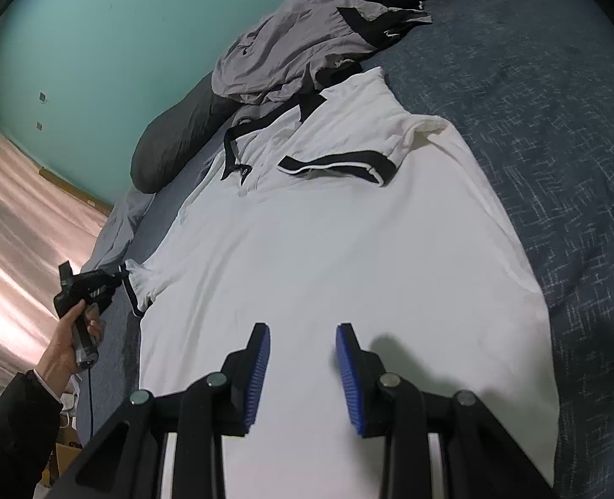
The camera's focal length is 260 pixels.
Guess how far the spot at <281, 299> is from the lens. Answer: 19.2 cm
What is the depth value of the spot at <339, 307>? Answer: 15.4 cm
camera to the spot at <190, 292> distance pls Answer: 30.0 cm
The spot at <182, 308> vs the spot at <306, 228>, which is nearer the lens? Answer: The spot at <306, 228>
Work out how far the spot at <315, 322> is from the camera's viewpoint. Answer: 16.1 cm
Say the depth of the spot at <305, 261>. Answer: 19.5 cm
